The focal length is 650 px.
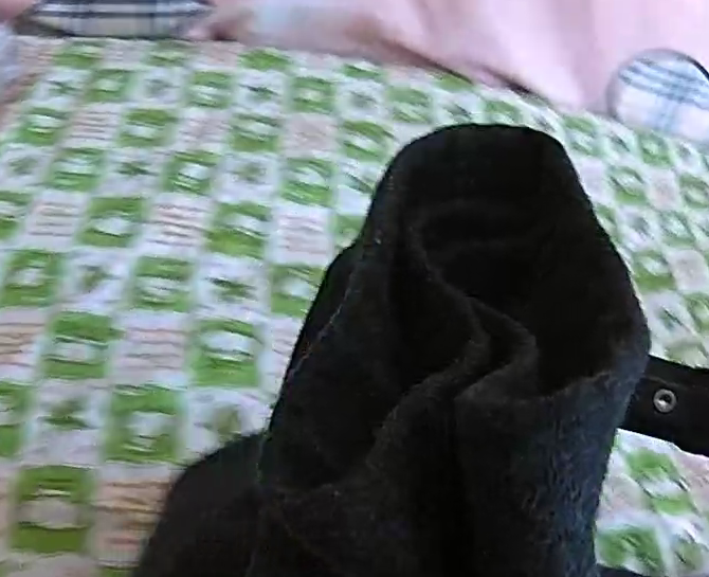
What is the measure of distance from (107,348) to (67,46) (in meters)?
0.320

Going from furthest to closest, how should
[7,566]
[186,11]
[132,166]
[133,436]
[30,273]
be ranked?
[186,11], [132,166], [30,273], [133,436], [7,566]

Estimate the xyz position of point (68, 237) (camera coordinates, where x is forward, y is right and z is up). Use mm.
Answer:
(373, -175, 37)

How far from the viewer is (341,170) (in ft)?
1.510

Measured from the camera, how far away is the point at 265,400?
32.6cm

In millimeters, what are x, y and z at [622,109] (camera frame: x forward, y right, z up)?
(607, 261, 191)

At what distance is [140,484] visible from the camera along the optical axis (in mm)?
274

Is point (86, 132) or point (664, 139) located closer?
point (86, 132)

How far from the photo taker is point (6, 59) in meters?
0.474

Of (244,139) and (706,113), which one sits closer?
(244,139)

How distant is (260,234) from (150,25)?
246 mm

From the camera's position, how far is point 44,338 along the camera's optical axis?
0.321 m

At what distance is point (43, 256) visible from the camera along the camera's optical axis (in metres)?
0.358

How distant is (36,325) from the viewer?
325 mm

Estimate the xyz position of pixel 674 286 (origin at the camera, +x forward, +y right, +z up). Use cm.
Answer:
(48.6, 25.7, 0.9)

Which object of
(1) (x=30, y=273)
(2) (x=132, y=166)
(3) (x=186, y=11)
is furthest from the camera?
(3) (x=186, y=11)

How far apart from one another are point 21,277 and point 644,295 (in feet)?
1.441

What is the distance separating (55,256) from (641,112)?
550 mm

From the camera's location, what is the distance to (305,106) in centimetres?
49.5

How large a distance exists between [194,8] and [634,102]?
42.5cm

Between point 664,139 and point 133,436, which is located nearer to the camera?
point 133,436

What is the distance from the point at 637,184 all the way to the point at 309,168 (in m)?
0.300

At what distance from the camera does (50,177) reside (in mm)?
400
